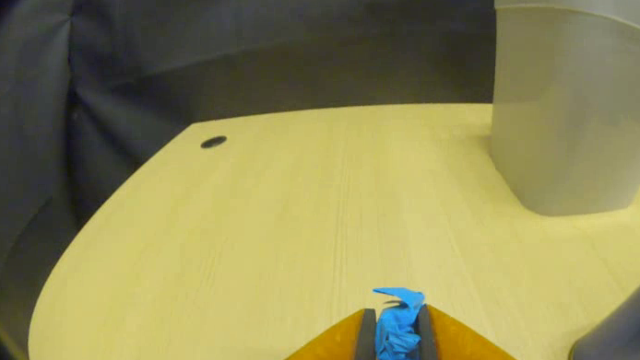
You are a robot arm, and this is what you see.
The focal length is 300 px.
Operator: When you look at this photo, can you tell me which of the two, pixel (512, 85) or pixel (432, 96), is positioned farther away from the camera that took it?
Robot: Pixel (432, 96).
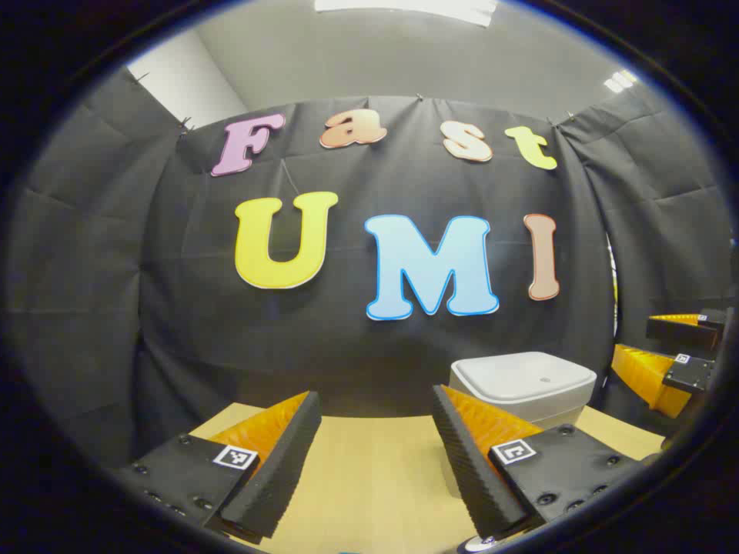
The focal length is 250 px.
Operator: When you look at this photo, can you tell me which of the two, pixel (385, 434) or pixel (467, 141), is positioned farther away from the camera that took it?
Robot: Pixel (467, 141).
